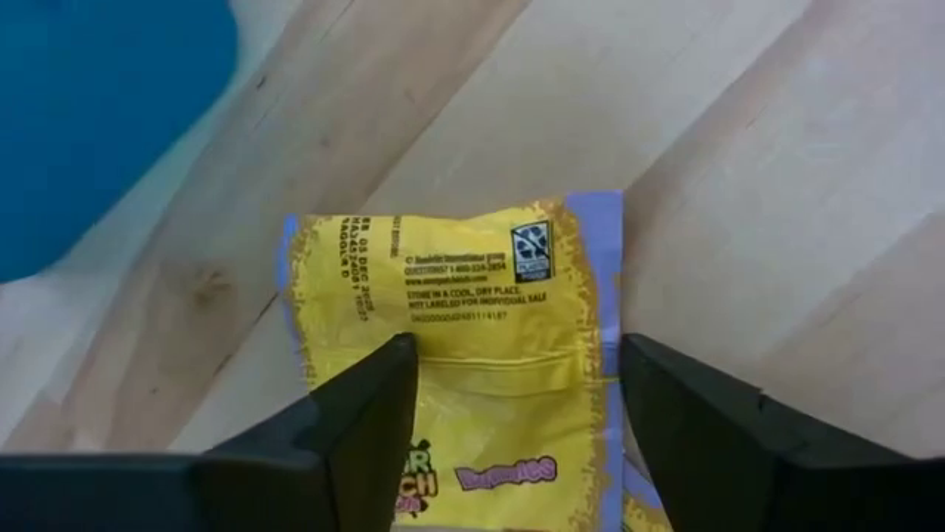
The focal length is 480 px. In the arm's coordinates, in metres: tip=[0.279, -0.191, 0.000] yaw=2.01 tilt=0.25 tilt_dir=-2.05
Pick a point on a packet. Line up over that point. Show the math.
Packet: pixel (459, 368)
Going straight down, the gripper lands at: (521, 350)
Error right in the picture ≈ -0.016 m
Error up in the picture ≈ -0.006 m
Picture right, in the arm's axes = (cos(yaw), sin(yaw)) = (cos(2.01), sin(2.01)) = (-0.425, 0.905)
Picture up, in the arm's axes = (-sin(yaw), cos(yaw)) = (-0.905, -0.425)
Move = error right · picture right + error up · picture up = -0.016 · (-0.425, 0.905) + (-0.006) · (-0.905, -0.425) = (0.012, -0.012) m
Target = tip + move = (0.279, -0.191) + (0.012, -0.012) = (0.291, -0.203) m
Distance to move = √(0.012² + (-0.012)²) = 0.017 m
Lined up before moving (within 0.02 m)? 0.017 < 0.02, so yes
